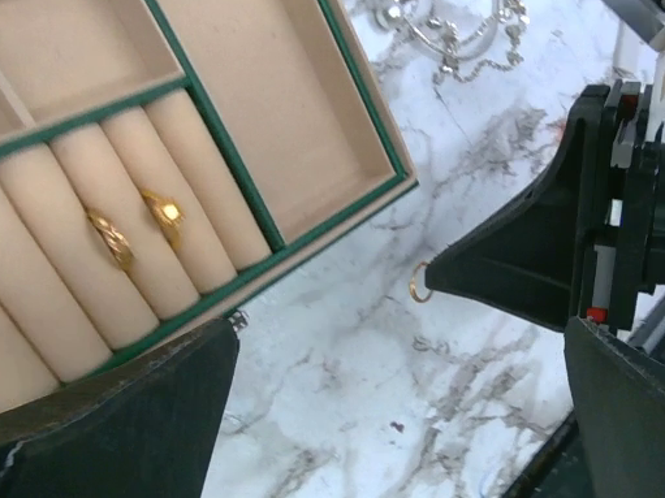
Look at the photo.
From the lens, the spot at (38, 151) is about 6.8 inches away.
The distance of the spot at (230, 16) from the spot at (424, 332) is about 7.5 inches.
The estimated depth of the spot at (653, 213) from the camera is 7.6 inches.
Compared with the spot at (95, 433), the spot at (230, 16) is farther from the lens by 5.2 inches.
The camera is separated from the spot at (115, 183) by 7.2 inches.
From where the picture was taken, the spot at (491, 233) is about 9.7 inches away.
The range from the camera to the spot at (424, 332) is 12.7 inches.
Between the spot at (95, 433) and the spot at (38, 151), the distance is 4.3 inches.
